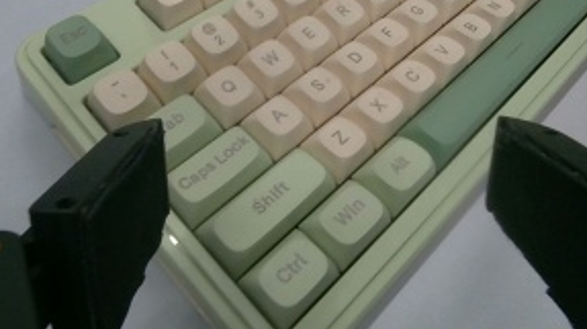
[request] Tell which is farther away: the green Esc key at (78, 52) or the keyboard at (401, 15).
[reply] I'd go with the keyboard.
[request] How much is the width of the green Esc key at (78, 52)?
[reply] I'd say 0.018 metres.
